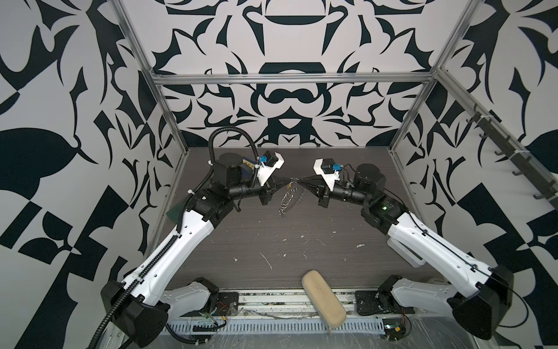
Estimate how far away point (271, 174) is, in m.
0.569
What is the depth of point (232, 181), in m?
0.532
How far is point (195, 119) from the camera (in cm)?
112.6
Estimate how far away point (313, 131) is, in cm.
119.3
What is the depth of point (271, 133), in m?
1.200
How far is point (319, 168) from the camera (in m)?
0.547
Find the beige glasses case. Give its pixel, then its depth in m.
(333, 313), 0.702 m
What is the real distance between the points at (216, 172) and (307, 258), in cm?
54.7
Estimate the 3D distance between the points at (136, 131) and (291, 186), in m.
0.668
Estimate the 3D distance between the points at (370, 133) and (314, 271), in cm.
78.9
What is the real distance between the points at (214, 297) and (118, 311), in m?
0.290
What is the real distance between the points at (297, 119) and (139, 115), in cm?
70.5
